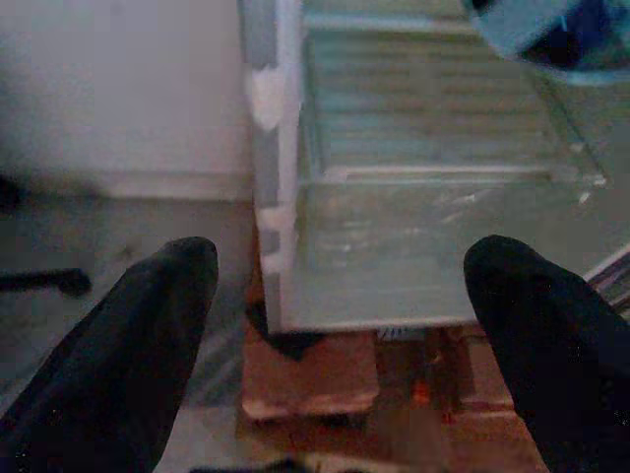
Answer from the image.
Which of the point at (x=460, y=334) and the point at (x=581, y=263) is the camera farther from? the point at (x=460, y=334)
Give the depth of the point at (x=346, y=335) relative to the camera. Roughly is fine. 650 millimeters
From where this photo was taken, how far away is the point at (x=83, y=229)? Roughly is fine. 898 millimeters
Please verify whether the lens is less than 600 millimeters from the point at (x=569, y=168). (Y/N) Y
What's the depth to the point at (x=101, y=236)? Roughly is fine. 895 millimeters
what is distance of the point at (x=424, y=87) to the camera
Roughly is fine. 472 millimeters
